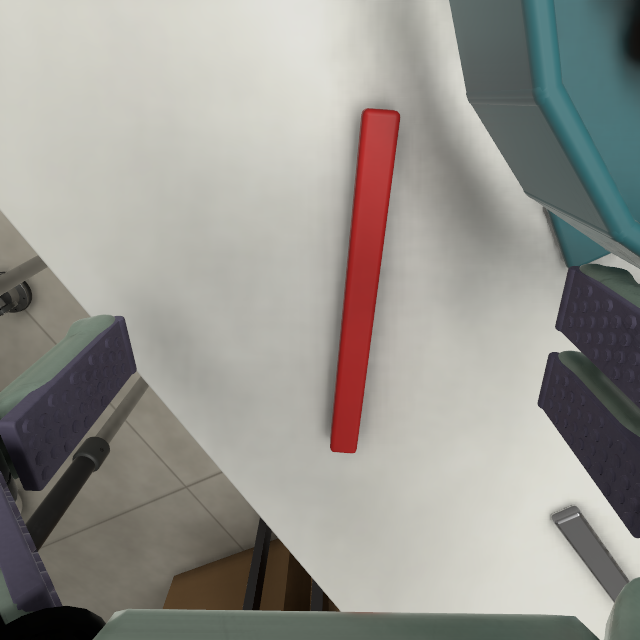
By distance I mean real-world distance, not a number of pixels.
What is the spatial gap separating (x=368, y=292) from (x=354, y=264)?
0.48 inches

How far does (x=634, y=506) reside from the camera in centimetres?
9.3

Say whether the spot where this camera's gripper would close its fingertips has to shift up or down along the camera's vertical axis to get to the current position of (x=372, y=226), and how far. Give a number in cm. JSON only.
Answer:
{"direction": "up", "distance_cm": 3.8}

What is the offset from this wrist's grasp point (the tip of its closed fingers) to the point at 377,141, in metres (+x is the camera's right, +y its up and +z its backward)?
(0.013, 0.063, -0.014)

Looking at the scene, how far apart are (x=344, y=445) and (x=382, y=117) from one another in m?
0.132

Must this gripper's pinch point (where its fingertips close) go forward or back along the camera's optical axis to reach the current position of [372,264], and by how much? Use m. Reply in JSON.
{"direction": "forward", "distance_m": 0.032}

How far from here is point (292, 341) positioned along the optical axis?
0.191 m

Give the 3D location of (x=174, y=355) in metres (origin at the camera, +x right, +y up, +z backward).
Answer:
(-0.063, -0.015, -0.196)

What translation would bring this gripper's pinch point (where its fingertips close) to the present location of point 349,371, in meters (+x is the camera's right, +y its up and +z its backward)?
(0.007, -0.015, -0.052)

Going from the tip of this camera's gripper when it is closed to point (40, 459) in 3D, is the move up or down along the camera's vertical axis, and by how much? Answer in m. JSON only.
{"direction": "down", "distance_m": 0.023}

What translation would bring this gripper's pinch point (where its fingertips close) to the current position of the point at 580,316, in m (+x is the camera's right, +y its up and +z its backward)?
(0.060, 0.007, 0.018)

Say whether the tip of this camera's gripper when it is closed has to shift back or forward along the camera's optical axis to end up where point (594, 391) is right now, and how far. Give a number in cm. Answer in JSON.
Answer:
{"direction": "back", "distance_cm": 1.9}

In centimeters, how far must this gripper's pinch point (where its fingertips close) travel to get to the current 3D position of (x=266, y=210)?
6.4

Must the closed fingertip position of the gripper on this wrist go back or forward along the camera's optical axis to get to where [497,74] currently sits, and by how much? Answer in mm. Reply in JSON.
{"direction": "back", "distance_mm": 36}

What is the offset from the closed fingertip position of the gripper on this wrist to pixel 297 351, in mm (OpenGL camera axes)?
(-15, -7, -63)

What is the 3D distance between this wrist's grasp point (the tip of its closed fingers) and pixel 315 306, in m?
0.055

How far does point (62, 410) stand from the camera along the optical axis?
0.099 m

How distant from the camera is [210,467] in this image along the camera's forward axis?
49.53 inches

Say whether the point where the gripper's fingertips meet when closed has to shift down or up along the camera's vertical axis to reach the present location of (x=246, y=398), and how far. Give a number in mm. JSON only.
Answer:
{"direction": "down", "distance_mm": 30}
